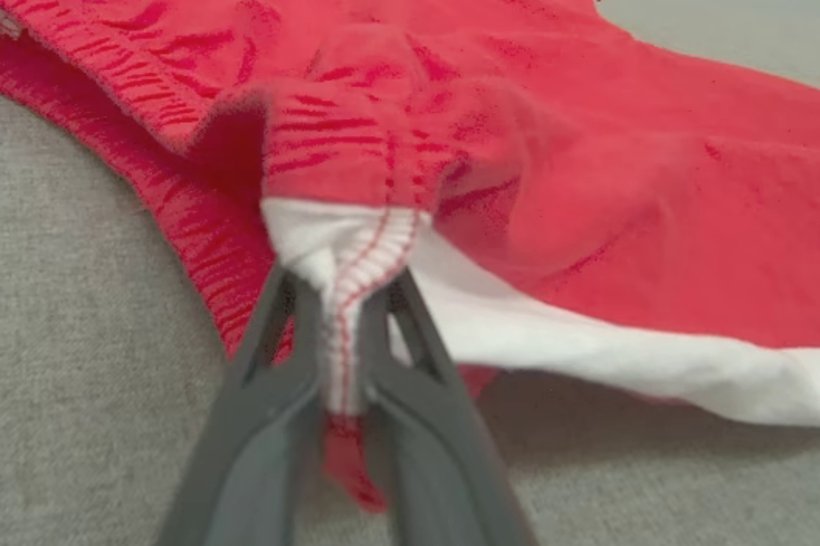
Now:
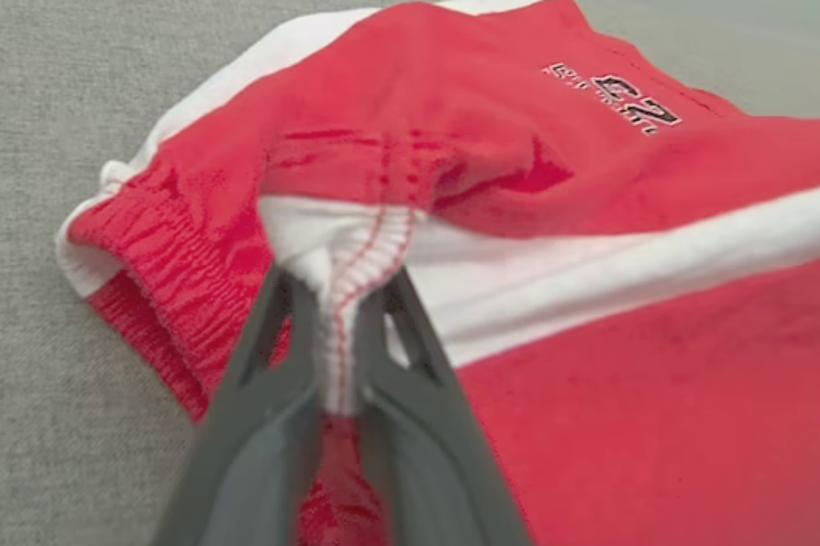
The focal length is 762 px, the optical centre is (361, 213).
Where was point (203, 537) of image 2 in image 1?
on the gripper
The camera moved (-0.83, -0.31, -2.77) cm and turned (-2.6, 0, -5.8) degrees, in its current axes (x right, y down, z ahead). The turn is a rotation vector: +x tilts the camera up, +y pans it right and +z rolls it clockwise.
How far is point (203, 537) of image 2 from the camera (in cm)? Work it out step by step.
Same point in image 1: it moves with the camera, so can't triangulate
Depth ≈ 6.3 cm
